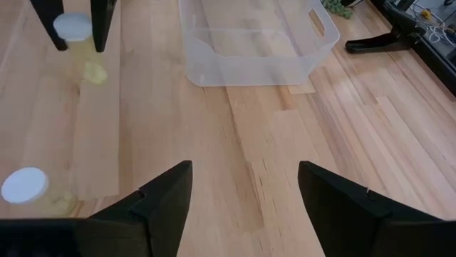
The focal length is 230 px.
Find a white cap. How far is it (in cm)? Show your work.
Position in the image: (26, 185)
Edge pixels: (16, 171), (33, 201)
Size in pixels = √((33 − 16)² + (201 − 171)²) = 34 px
Real size ≈ 2.6 cm
Distance from the camera = focal length × real size ÷ size in pixels = 230 × 2.6 ÷ 34 = 17.6 cm
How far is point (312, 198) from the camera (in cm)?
9.2
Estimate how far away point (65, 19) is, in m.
0.176
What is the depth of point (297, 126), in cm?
30.7
